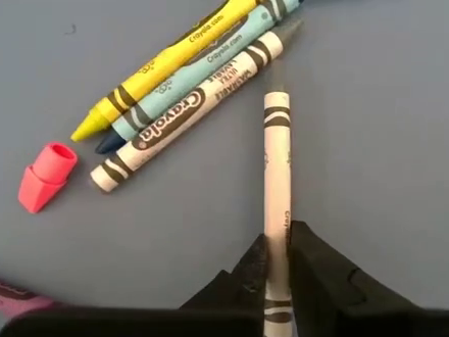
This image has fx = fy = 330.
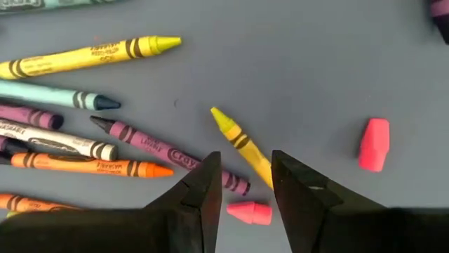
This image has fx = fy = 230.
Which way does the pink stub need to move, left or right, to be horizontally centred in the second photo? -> Left.
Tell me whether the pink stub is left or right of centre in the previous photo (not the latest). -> Left.
